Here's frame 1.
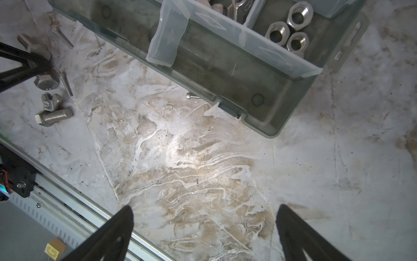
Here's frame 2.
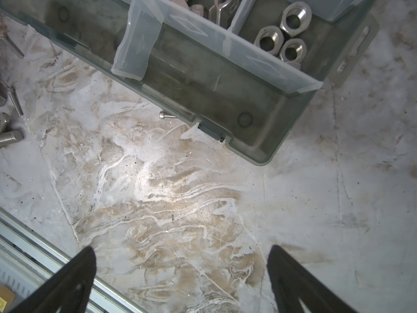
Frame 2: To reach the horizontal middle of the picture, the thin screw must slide right.
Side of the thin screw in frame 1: left.
